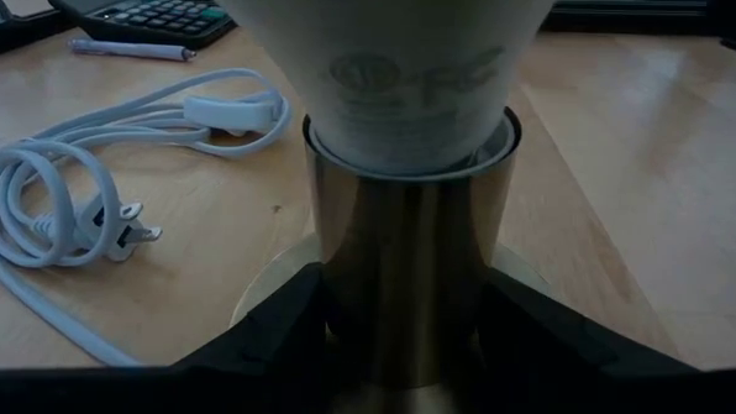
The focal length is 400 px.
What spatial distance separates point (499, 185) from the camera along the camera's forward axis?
0.238 feet

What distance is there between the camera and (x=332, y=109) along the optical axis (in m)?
0.060

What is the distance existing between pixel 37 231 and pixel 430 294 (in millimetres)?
167

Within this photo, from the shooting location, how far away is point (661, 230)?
6.99 inches

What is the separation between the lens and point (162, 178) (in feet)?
0.671

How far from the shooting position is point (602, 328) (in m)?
0.070

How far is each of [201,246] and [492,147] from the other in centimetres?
13.3

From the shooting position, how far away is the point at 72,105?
11.06 inches

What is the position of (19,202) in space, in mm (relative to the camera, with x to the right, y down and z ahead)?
(-156, -2, 175)

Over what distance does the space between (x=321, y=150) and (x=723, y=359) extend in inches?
5.72

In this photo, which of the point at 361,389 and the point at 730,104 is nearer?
the point at 361,389

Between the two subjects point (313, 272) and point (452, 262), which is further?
point (313, 272)

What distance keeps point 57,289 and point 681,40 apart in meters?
0.582

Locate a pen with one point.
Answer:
[132,47]

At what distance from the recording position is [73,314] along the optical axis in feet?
0.447

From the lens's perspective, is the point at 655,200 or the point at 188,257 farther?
the point at 655,200

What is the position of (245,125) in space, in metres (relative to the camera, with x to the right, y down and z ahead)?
(-0.068, -0.045, 0.222)

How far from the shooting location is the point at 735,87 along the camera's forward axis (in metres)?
0.322
